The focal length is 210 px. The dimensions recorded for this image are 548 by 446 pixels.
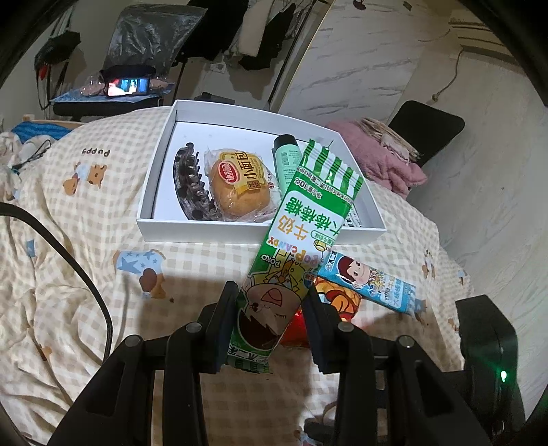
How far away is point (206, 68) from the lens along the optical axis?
48.75 inches

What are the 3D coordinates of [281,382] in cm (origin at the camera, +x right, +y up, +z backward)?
(1.0, -11.8, -13.8)

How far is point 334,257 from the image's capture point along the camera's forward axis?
0.695 ft

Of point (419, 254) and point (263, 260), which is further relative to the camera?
point (419, 254)

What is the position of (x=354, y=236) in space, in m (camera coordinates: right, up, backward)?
(0.097, -0.003, -0.224)

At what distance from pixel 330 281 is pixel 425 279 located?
9.48 inches

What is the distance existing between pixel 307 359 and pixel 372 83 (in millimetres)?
1404

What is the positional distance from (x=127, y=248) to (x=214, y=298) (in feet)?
0.32

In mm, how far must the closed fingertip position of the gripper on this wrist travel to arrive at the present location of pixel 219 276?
59

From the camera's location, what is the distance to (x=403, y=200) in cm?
35.5

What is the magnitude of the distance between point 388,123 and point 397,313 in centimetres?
134.8

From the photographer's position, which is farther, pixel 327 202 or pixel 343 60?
pixel 343 60

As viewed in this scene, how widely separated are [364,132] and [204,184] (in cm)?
74.1

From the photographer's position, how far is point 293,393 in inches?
5.30

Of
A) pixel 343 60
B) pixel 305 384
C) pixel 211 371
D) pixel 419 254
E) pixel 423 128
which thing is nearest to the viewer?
pixel 211 371

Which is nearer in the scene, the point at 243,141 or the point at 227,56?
the point at 243,141

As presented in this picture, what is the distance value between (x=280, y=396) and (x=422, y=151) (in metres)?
1.00

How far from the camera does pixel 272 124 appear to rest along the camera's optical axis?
0.29 m

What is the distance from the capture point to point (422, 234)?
33.9cm

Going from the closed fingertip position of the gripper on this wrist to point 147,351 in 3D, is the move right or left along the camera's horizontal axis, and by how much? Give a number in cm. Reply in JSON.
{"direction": "left", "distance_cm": 4.8}

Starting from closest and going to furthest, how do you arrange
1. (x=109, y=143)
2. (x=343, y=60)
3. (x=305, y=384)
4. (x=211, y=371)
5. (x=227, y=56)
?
(x=211, y=371) → (x=305, y=384) → (x=109, y=143) → (x=343, y=60) → (x=227, y=56)

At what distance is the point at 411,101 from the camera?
2.605 feet

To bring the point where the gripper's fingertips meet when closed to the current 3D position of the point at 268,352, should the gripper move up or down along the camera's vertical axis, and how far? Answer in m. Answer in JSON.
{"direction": "down", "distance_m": 0.031}

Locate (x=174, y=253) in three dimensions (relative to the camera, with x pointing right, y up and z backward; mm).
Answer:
(-83, -17, -172)

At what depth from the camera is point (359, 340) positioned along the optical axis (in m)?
0.07

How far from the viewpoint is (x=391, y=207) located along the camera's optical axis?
313 millimetres

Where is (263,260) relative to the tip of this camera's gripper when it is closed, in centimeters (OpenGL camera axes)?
(-0.2, 2.2, 2.8)
